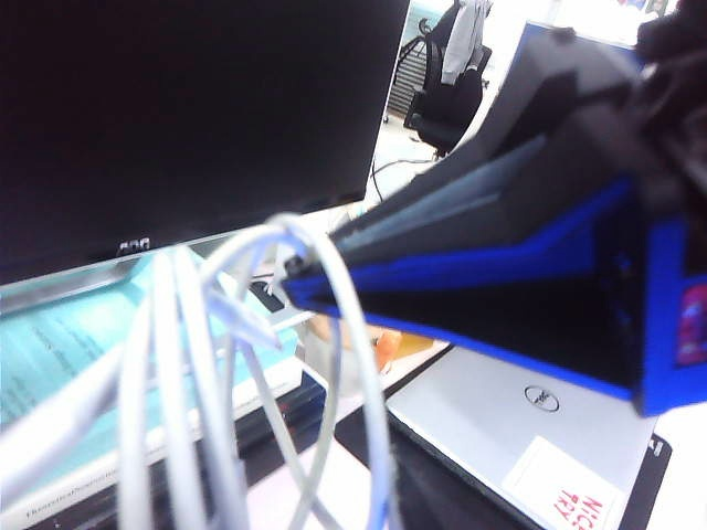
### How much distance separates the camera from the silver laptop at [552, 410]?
22.1 in

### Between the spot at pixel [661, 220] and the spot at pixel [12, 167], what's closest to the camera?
the spot at pixel [661, 220]

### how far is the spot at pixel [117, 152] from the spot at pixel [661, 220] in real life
12.2 in

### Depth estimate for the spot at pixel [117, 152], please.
12.1 in

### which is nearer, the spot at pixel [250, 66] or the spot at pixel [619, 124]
the spot at pixel [619, 124]

